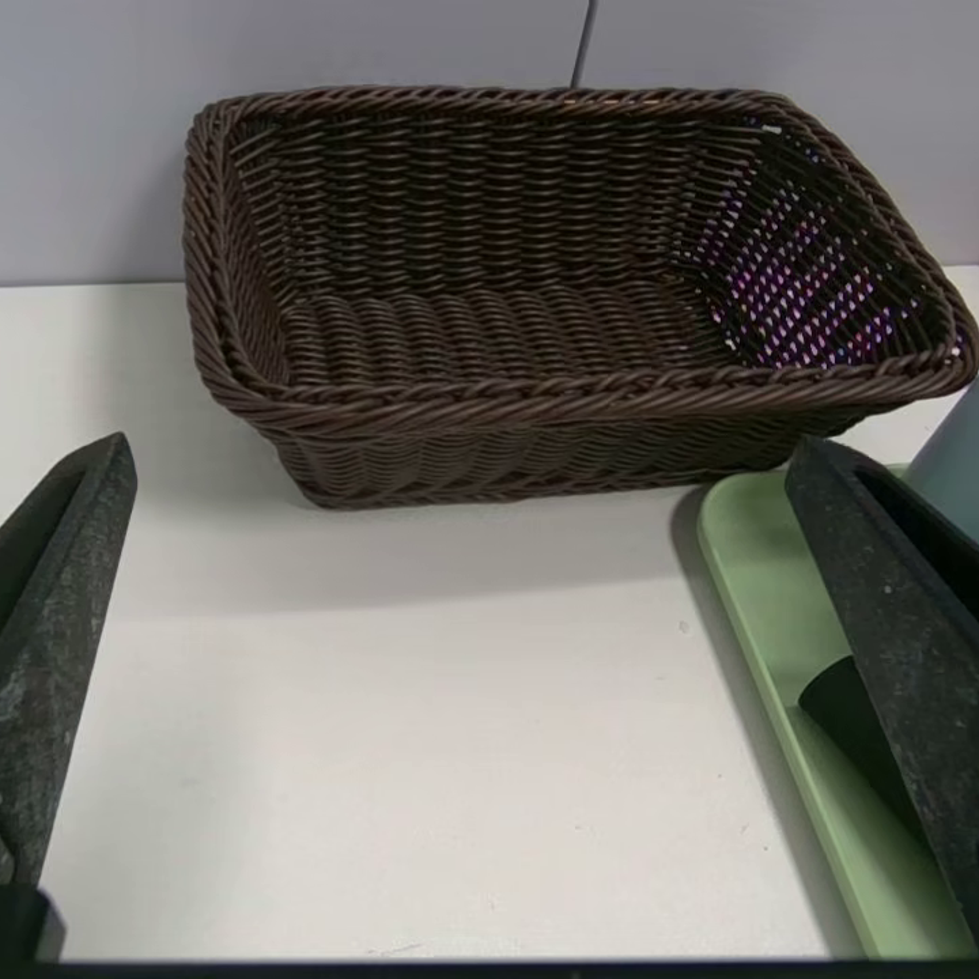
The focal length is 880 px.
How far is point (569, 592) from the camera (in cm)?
36.2
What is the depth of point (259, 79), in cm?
39.5
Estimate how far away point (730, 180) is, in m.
0.443
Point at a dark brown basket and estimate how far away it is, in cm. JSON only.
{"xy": [569, 290], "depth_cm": 47.0}
